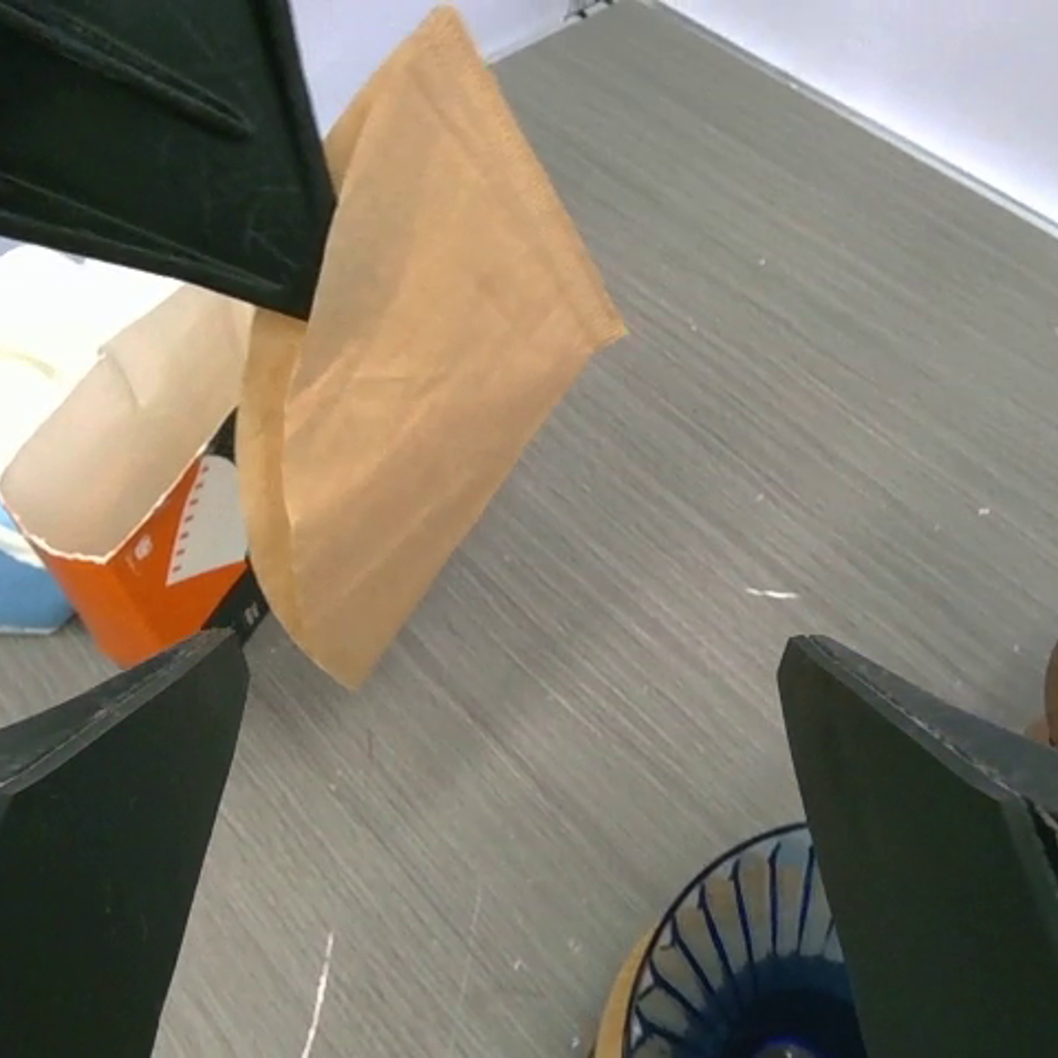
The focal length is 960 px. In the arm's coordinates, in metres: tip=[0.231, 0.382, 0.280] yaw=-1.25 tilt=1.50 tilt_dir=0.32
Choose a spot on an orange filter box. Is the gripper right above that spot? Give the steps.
Orange filter box: pixel (117, 483)
Going straight down, the gripper lands at: (521, 990)
Offset right in the image: about -0.163 m
Offset up in the image: about 0.174 m
Image right, in the arm's axes = (cos(yaw), sin(yaw)) = (cos(-1.25), sin(-1.25)) = (0.315, -0.949)
Image up, in the arm's axes = (-sin(yaw), cos(yaw)) = (0.949, 0.315)
Move = offset right * image right + offset up * image up = -0.163 * (0.315, -0.949) + 0.174 * (0.949, 0.315) = (0.114, 0.209) m
New position = tip + move = (0.231, 0.382) + (0.114, 0.209) = (0.345, 0.591) m
Distance to move = sqrt(0.114^2 + 0.209^2) = 0.238 m
Lined up (within 0.02 m)? 0.238 >= 0.02, so no
